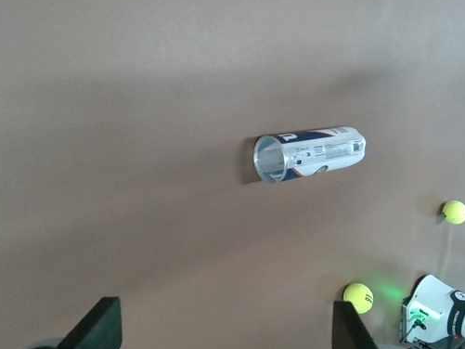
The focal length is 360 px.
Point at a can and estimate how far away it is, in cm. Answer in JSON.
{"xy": [285, 157], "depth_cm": 54.6}
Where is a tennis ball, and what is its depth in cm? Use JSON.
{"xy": [356, 292], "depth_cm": 82.5}
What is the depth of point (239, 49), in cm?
53.0
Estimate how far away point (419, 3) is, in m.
0.778
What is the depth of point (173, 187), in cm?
51.5
